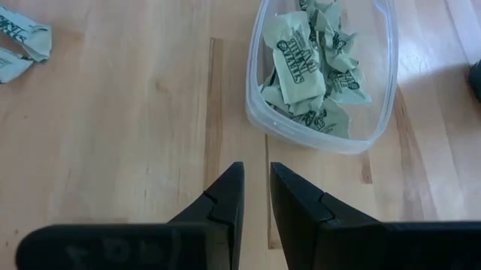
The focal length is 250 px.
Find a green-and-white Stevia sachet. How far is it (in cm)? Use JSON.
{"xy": [288, 29], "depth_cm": 16.6}
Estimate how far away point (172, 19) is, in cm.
18.9
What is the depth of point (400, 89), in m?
0.23
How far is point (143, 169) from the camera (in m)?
0.15
